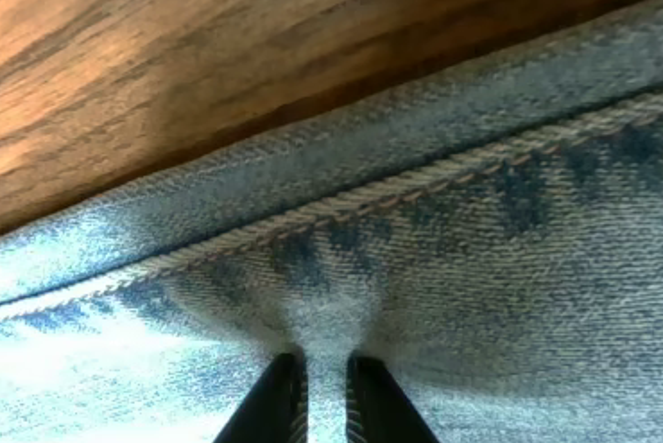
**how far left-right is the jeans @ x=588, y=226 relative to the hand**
right by 3.1 cm

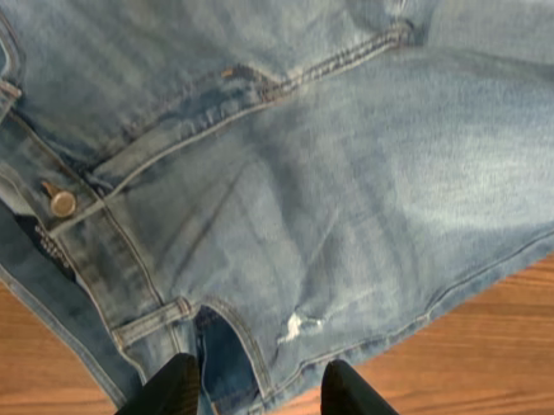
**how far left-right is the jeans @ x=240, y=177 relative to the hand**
left by 1.5 cm

